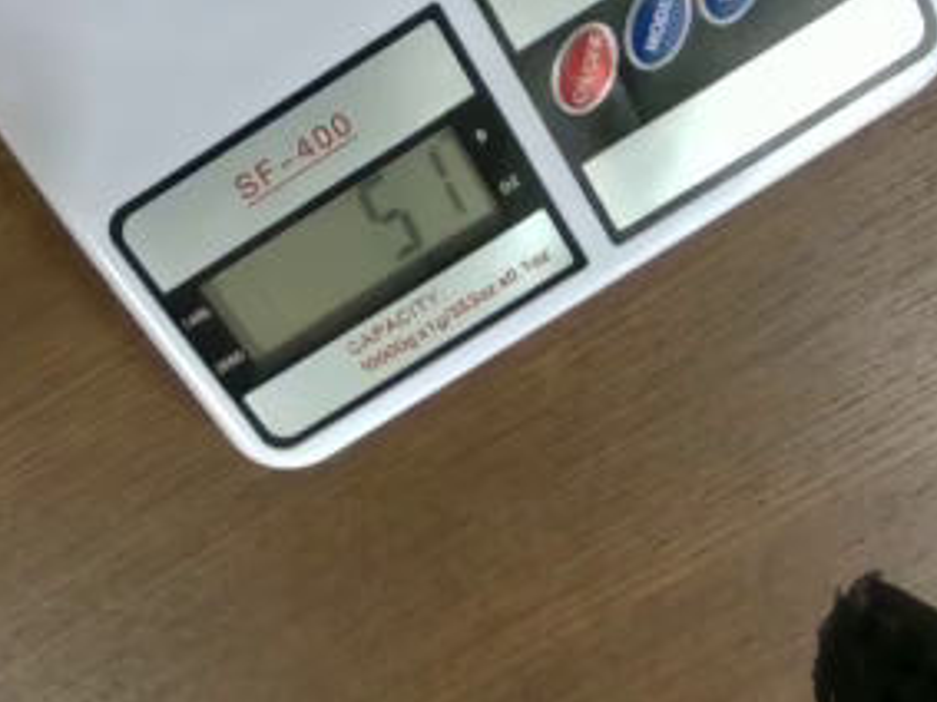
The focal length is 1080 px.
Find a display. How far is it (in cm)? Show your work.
Position in the image: (359, 246)
Opposite edges: (236, 331), (474, 174)
Apparent size = √((474 - 236)² + (331 - 174)²) = 285 px
Actual size ≈ 5.1 cm
Distance = focal length · actual size / apparent size = 1080 · 5.1 / 285 = 19.3 cm
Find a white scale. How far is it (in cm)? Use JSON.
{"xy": [405, 21], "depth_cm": 18.1}
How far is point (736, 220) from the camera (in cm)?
21.2
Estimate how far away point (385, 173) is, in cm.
18.9
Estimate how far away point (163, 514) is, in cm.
22.2
